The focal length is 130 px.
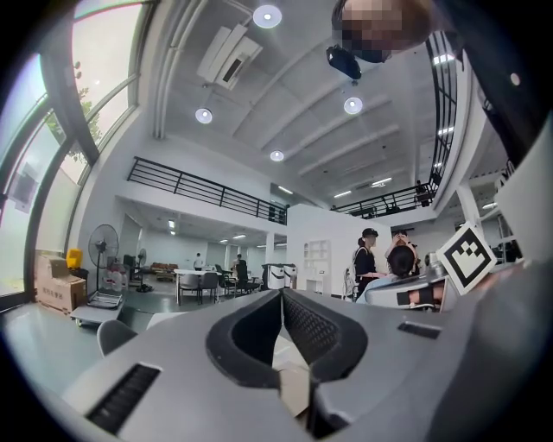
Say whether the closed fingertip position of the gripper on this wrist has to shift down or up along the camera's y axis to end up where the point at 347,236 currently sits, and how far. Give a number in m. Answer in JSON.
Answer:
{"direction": "down", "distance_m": 0.387}

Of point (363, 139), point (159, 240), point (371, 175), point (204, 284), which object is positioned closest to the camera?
point (204, 284)

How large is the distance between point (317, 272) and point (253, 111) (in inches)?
239.60

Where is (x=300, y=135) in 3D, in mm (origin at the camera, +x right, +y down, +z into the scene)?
(966, -3678, 4818)

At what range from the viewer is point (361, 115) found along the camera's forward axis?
3468mm

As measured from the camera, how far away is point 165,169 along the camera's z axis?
3138mm

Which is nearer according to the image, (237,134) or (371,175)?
(237,134)

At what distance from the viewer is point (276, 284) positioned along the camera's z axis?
12.935 feet

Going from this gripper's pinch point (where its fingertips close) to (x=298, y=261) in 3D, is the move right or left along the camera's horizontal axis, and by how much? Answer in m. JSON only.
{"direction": "right", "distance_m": 0.788}

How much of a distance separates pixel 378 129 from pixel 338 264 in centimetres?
554.2

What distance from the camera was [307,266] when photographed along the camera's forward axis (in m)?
4.399

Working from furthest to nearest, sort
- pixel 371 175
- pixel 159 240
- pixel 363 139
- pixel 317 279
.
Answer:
pixel 371 175
pixel 159 240
pixel 363 139
pixel 317 279

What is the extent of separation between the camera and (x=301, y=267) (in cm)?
457.3

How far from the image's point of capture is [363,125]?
383.9 centimetres

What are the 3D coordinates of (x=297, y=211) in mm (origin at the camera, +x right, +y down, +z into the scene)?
(840, -471, 5287)

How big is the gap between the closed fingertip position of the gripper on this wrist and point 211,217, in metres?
4.215

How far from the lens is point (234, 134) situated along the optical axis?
471.2 cm

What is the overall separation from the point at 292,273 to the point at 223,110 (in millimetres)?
6390

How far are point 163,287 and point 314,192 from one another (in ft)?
29.035

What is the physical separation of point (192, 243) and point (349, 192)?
33.258 feet

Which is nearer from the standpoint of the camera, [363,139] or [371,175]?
[363,139]

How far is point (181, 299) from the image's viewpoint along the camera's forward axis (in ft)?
8.165

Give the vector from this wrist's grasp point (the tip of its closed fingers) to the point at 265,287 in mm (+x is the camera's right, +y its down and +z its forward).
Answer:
(-382, 2080, 3851)

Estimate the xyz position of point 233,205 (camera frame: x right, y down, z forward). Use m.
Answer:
(-1.554, -0.627, 4.497)

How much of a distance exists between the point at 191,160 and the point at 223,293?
181.22 inches

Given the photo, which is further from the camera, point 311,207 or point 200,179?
point 311,207

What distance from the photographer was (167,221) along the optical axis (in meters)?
4.059
